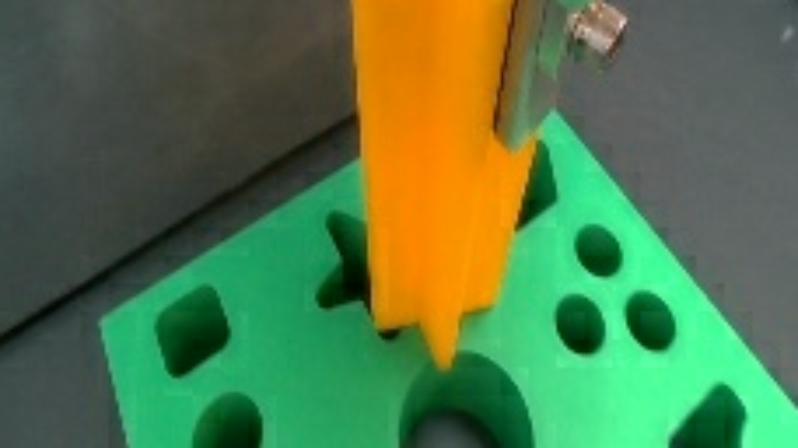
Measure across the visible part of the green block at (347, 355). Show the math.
Physical size ~ 25.9 cm
Opposite edges: (110, 355), (750, 355)
Apparent size = 750 - 110 = 640 px
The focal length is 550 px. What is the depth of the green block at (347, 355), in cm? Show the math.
Distance from the camera = focal length * physical size / apparent size = 550 * 25.9 / 640 = 22.3 cm
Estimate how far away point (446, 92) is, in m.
0.136
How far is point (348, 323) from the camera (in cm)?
22.5
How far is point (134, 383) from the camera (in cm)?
20.9
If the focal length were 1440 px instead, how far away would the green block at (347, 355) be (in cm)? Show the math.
Distance from the camera = focal length * physical size / apparent size = 1440 * 25.9 / 640 = 58.3 cm
